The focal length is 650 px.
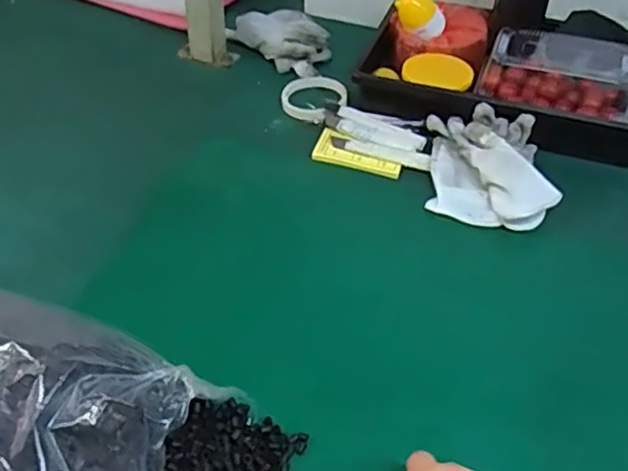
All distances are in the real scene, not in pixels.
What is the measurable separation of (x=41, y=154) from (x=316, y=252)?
14.21 inches

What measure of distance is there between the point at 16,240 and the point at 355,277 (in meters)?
0.354

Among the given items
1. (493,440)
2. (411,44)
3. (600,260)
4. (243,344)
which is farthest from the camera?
(411,44)

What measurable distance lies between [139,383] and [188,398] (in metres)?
0.041

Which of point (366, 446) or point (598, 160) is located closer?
point (366, 446)

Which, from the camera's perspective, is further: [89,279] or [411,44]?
[411,44]

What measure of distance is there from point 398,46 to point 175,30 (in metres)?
0.360

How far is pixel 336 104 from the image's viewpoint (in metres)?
0.840

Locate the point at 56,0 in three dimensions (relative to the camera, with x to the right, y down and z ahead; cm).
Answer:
(-43.8, -40.0, 109.7)

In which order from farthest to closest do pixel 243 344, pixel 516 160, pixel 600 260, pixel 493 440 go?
1. pixel 516 160
2. pixel 600 260
3. pixel 243 344
4. pixel 493 440

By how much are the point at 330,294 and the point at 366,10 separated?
2.020ft

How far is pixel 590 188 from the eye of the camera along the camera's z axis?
0.751 m

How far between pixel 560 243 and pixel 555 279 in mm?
65

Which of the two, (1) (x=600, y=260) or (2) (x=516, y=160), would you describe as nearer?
(1) (x=600, y=260)

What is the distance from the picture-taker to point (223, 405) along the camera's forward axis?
1.704 feet

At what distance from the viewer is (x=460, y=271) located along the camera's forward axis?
64.1cm

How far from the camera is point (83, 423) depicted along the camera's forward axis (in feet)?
1.433

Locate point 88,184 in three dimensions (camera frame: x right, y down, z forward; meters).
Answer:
(-0.253, -0.057, 0.725)

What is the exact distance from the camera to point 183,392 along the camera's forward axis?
45.2 cm

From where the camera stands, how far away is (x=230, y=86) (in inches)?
36.04

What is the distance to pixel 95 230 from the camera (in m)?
0.669

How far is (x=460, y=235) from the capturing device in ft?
2.261

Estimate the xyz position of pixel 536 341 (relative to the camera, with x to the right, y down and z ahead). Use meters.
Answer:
(0.192, 0.092, 0.565)
